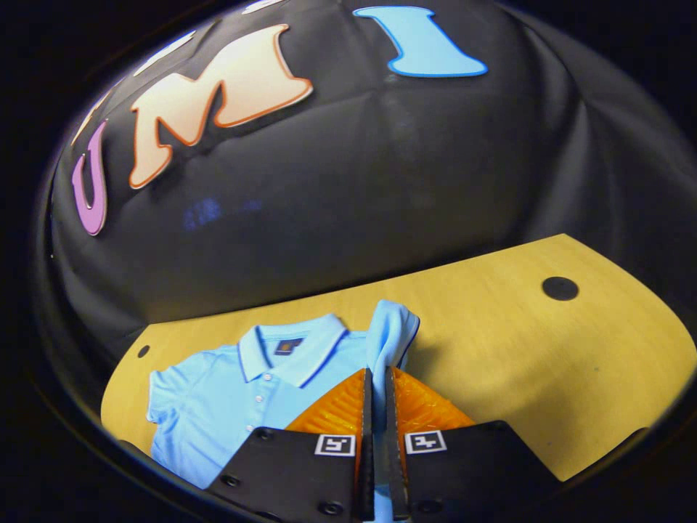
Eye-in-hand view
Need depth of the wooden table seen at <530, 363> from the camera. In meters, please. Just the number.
0.148

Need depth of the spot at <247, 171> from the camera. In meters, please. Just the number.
0.285

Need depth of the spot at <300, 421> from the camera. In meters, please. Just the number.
0.071

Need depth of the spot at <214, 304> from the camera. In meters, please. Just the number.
0.408

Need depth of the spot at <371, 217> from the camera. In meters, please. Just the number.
0.326

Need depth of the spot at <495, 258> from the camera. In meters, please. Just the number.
0.319

